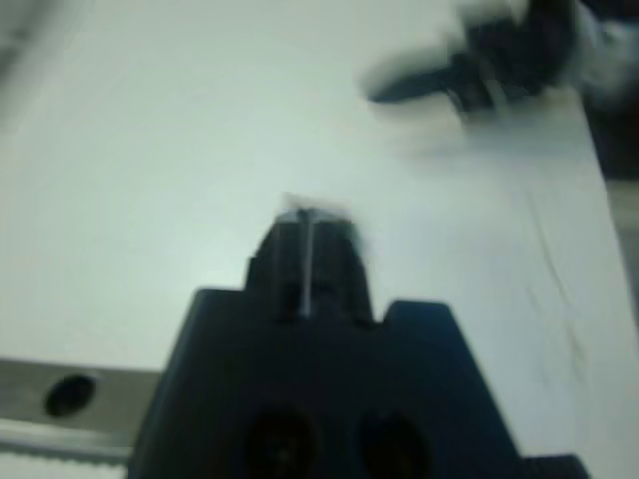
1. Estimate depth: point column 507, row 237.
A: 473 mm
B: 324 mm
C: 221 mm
C
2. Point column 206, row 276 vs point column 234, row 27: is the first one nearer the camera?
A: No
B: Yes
B
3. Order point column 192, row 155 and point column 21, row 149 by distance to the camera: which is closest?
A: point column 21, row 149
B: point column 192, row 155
B
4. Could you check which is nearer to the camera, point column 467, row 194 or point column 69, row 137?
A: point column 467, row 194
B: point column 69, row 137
A
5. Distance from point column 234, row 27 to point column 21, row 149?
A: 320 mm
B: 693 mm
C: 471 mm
A
